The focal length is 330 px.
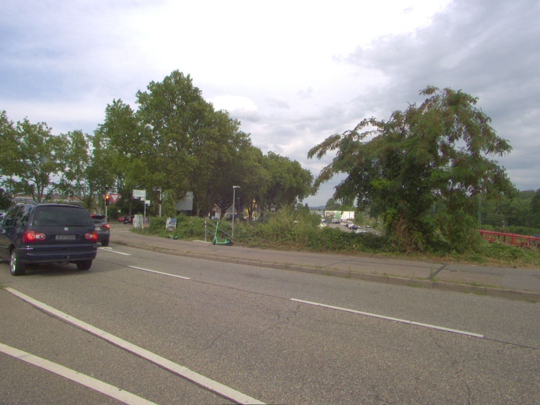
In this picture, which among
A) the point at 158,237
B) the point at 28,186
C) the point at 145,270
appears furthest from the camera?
the point at 28,186

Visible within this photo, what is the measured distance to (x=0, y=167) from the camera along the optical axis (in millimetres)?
42016

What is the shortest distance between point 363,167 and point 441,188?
2947 millimetres

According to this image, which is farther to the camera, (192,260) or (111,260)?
(192,260)

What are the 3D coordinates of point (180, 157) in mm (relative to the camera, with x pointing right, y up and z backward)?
(-12601, 6059, -46012)

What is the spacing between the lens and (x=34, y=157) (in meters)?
49.2

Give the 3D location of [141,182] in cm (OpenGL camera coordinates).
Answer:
(-1622, 242, -4084)

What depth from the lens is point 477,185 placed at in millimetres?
10885

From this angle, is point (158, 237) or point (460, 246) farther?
point (158, 237)

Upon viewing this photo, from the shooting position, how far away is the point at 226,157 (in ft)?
154

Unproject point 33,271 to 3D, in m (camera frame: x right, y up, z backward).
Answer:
(-6.08, -1.71, -8.15)

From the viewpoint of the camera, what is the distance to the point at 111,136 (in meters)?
42.5

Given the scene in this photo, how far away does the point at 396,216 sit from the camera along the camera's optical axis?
12.3 meters

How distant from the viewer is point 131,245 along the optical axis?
1691cm

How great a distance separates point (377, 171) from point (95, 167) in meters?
58.5

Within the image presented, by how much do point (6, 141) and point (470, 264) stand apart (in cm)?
5363

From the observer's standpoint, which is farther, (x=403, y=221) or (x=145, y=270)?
(x=403, y=221)

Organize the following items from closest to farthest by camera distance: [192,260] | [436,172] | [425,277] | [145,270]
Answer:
[425,277], [145,270], [436,172], [192,260]

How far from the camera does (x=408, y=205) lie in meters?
11.9

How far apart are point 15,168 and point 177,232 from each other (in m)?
35.9

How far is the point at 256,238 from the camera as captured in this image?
53.9 feet

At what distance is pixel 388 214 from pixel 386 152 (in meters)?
3.00

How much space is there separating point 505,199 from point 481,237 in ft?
4.67
